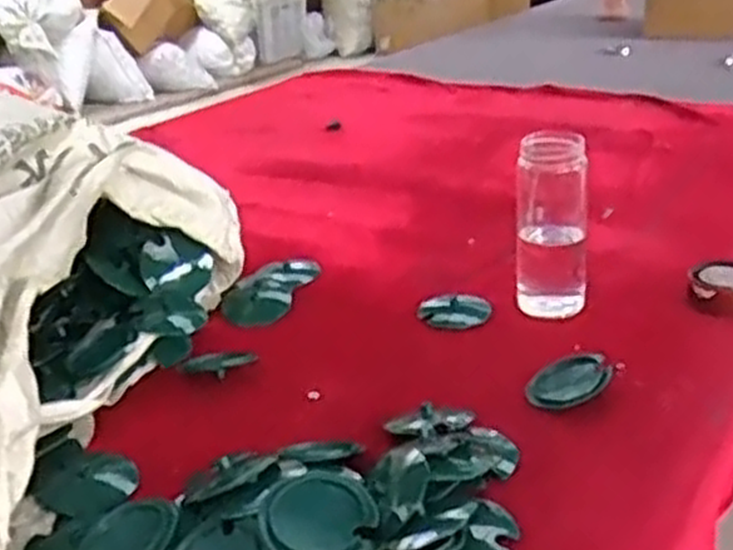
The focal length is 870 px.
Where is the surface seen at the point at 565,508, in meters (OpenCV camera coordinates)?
(0.150, 0.176, 0.653)

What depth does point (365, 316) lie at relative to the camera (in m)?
0.96

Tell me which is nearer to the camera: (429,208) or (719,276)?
(719,276)

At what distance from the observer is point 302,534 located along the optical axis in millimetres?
562

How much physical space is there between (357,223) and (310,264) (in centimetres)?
14.7

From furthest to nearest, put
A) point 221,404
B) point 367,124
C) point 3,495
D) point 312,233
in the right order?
point 367,124
point 312,233
point 221,404
point 3,495

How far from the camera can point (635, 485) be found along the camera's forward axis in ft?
2.33

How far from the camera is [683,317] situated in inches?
33.73

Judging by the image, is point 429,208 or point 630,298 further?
point 429,208

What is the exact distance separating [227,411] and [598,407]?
33.0 cm

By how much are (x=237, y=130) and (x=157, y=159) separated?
0.79 m

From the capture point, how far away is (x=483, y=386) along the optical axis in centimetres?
79.5

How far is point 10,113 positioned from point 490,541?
0.65 m

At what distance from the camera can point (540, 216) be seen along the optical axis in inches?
36.17

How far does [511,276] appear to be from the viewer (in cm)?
94.5

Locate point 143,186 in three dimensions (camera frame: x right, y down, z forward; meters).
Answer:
(-0.229, -0.092, 0.892)

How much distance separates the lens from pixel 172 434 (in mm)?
757

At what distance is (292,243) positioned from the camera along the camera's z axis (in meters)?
1.13

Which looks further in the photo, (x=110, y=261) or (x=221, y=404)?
(x=110, y=261)

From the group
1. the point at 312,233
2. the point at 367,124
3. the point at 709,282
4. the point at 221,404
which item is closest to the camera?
the point at 221,404

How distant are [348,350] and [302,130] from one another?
87.6 centimetres

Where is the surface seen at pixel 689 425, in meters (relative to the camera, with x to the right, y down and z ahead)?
(0.289, 0.134, 0.771)

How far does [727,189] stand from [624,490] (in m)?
0.47
